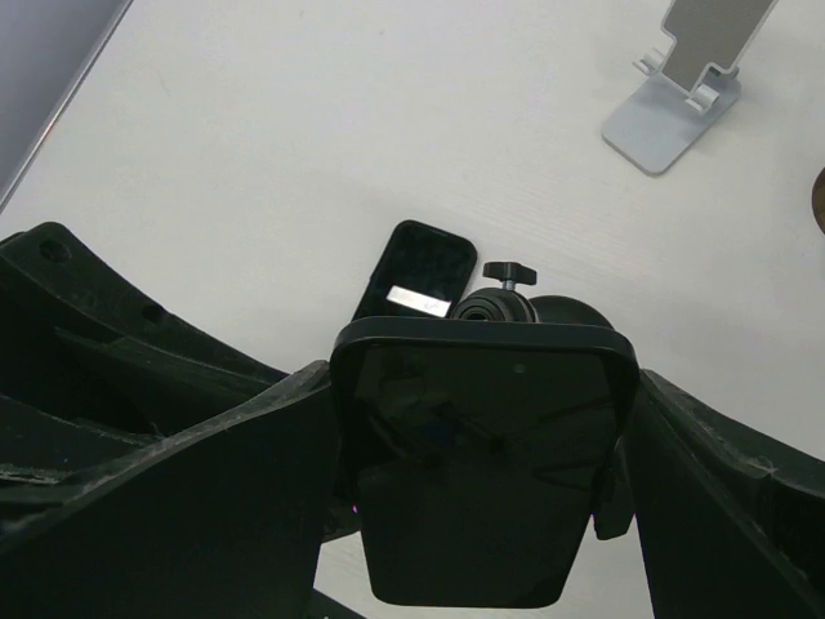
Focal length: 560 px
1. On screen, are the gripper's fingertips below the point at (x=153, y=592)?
no
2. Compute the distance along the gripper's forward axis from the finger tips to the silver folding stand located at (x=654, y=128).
327 mm
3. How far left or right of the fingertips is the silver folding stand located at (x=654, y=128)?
136 mm to the right
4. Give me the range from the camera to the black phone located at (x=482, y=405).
130 mm
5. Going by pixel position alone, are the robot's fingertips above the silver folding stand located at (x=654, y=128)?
no
